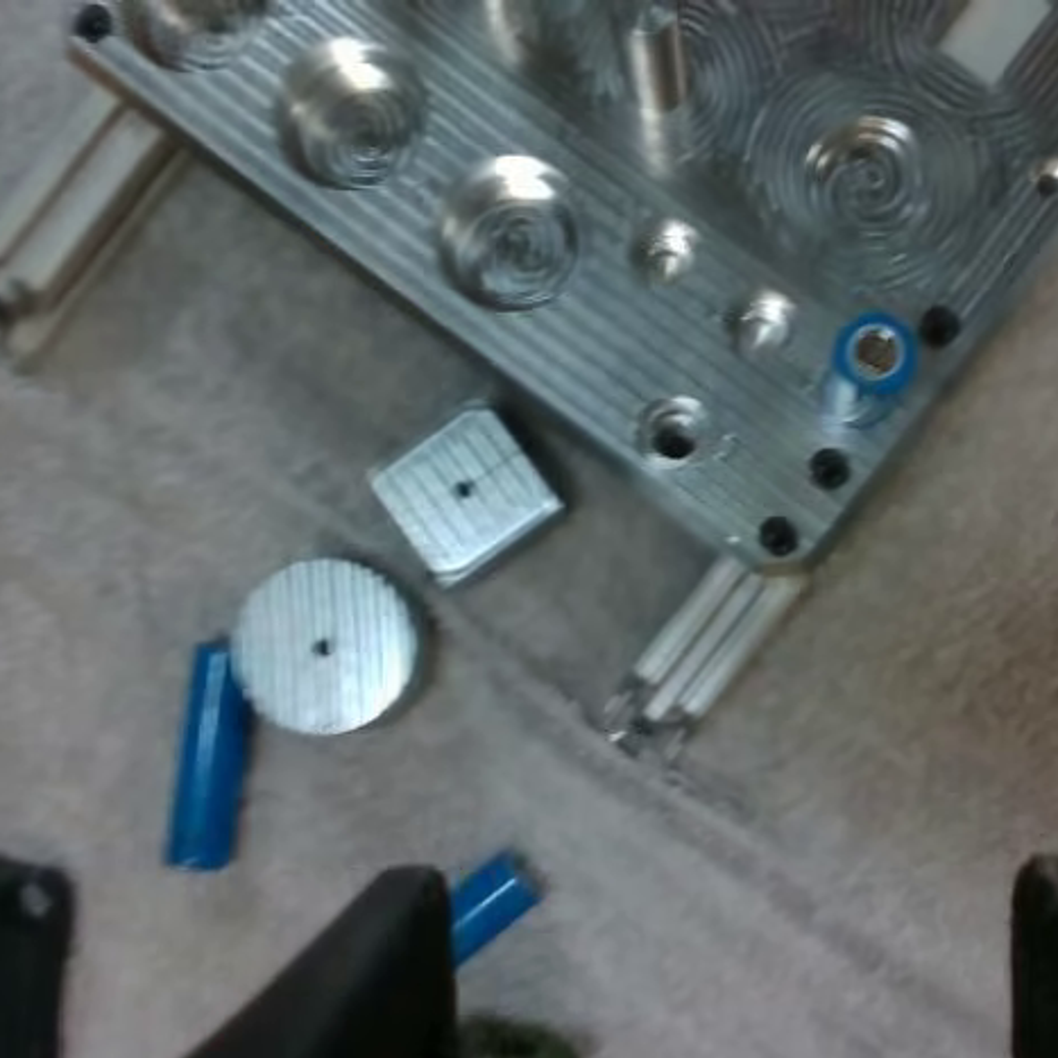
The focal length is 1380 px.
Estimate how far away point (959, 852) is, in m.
0.398
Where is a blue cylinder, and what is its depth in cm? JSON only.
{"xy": [216, 726], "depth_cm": 39.5}
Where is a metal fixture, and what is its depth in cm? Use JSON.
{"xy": [467, 497], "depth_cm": 38.2}
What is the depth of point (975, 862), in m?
0.397
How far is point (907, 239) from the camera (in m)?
0.350
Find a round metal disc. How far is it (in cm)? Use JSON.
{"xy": [327, 635], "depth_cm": 38.2}
